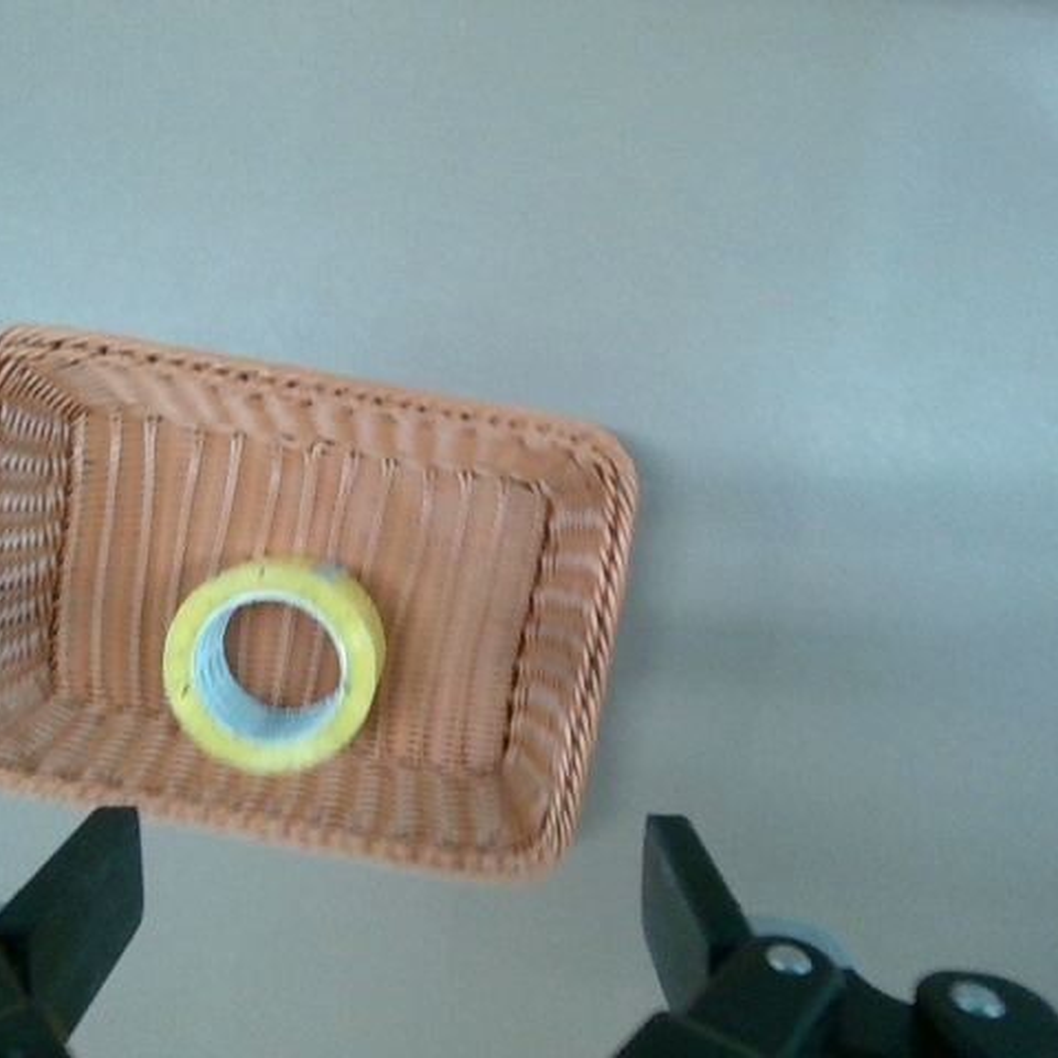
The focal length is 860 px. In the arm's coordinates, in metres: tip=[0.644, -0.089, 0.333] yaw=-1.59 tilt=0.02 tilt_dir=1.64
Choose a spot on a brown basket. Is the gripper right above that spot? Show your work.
Brown basket: at (124, 468)
Going straight down, the gripper lands at: (439, 596)
Offset right in the image ≈ -0.177 m
Offset up in the image ≈ 0.077 m
Image right, in the arm's axes = (cos(yaw), sin(yaw)) = (cos(-1.59), sin(-1.59)) = (-0.019, -1.000)
Image up, in the arm's axes = (-sin(yaw), cos(yaw)) = (1.000, -0.019)
Move = offset right × image right + offset up × image up = -0.177 × (-0.019, -1.000) + 0.077 × (1.000, -0.019) = (0.080, 0.176) m
Target = tip + move = (0.644, -0.089) + (0.080, 0.176) = (0.724, 0.087) m
Length of the move = √(0.080² + 0.176²) = 0.193 m
Lined up (within 0.02 m)? 0.193 ≥ 0.02, so no
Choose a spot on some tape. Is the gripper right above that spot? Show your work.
Tape: at (256, 737)
Going straight down, the gripper lands at: (439, 596)
Offset right in the image ≈ -0.098 m
Offset up in the image ≈ -0.068 m
Image right, in the arm's axes = (cos(yaw), sin(yaw)) = (cos(-1.59), sin(-1.59)) = (-0.019, -1.000)
Image up, in the arm's axes = (-sin(yaw), cos(yaw)) = (1.000, -0.019)
Move = offset right × image right + offset up × image up = -0.098 × (-0.019, -1.000) + (-0.068) × (1.000, -0.019) = (-0.066, 0.099) m
Target = tip + move = (0.644, -0.089) + (-0.066, 0.099) = (0.578, 0.010) m
Length of the move = √((-0.066)² + 0.099²) = 0.119 m
Lined up (within 0.02 m)? 0.119 ≥ 0.02, so no
